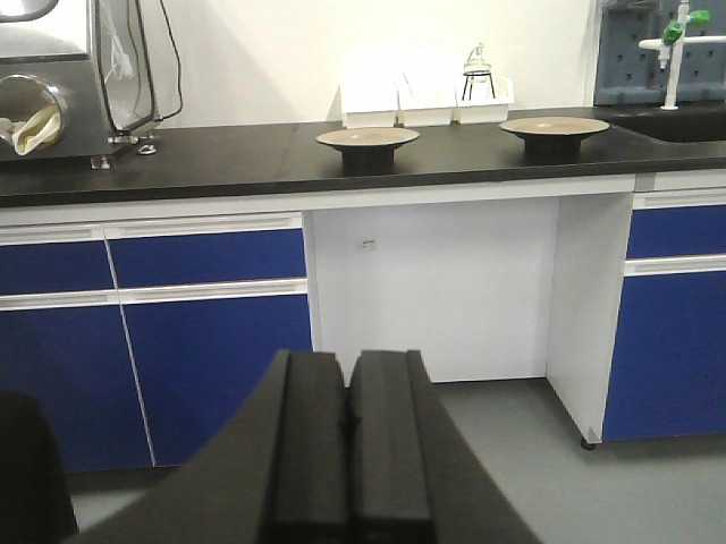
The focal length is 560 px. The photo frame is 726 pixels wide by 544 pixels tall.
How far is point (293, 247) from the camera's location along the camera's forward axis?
1.144 m

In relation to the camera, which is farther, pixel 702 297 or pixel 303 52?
pixel 303 52

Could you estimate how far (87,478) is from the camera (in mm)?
1398

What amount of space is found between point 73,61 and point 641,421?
58.28 inches

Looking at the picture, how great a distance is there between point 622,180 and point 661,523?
732mm

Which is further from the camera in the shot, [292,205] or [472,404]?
[472,404]

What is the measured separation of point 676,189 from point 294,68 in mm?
1094

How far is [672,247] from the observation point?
45.93 inches

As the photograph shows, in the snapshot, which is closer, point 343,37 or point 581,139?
point 581,139

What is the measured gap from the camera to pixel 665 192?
44.22 inches

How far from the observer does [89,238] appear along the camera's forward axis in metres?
1.119

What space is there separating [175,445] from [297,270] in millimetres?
514

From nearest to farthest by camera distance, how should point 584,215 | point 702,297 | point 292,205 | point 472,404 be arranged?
point 292,205
point 702,297
point 584,215
point 472,404

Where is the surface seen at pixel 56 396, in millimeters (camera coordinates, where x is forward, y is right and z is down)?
(1235, -638, 324)

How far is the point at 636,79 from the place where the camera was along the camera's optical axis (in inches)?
67.74

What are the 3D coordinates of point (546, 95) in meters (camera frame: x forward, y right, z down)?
(1.759, 0.612, -0.473)

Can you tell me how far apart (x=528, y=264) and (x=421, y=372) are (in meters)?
1.534

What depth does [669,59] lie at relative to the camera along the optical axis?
62.78 inches

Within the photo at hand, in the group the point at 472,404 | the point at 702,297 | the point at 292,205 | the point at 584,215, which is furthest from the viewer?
the point at 472,404

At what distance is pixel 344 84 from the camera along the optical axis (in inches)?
68.09

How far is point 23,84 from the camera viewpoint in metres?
1.165

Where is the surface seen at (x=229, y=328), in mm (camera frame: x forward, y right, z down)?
(1197, -255, 172)

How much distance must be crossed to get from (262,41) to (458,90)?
0.601 meters
